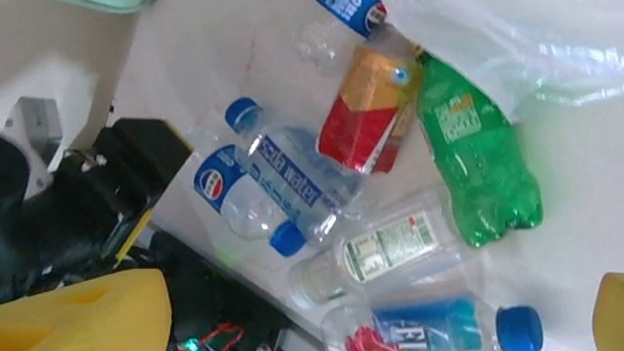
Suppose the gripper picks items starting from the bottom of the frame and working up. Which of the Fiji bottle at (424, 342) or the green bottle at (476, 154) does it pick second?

The green bottle.

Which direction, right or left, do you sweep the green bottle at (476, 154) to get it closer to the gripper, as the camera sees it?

Left.

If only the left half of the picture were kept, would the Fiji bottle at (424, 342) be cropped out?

Yes.

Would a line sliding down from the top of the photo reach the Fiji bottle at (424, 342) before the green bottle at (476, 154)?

No.

